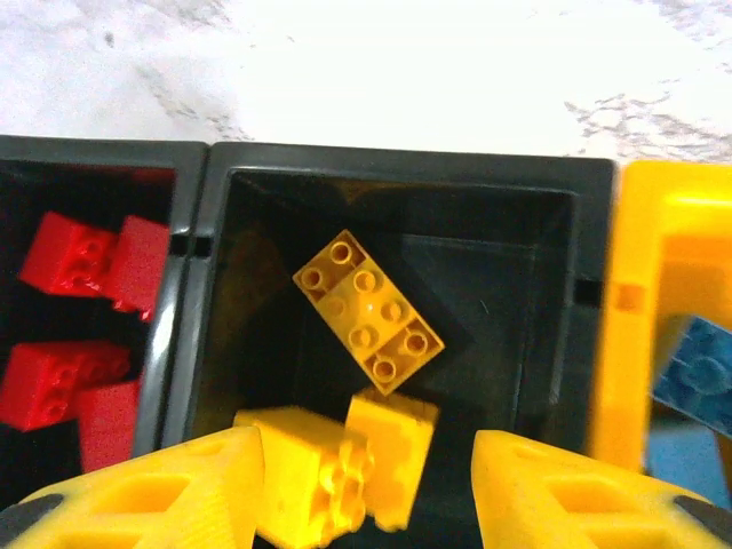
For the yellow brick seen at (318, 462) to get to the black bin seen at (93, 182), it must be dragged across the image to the left.
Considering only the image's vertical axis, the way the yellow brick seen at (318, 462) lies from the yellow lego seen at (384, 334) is down.
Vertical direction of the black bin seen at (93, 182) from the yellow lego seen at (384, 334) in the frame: up
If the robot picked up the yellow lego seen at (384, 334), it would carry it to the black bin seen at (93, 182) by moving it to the left in the frame.
